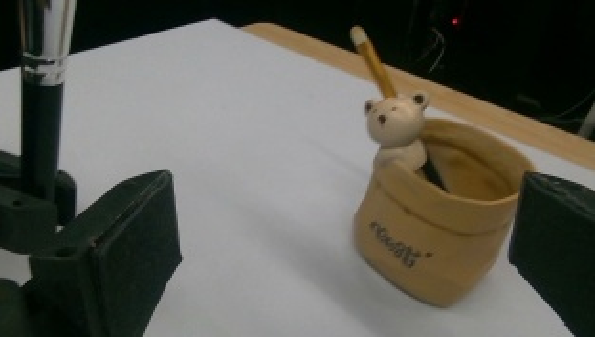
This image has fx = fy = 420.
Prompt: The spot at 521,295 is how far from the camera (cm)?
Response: 23.1 cm

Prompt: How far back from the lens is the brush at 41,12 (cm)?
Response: 12.0 cm

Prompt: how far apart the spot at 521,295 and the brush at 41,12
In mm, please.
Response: 257 mm

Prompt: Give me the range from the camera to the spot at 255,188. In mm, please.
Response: 305 mm

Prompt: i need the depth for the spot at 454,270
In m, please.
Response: 0.204 m

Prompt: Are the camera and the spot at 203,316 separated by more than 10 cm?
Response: Yes

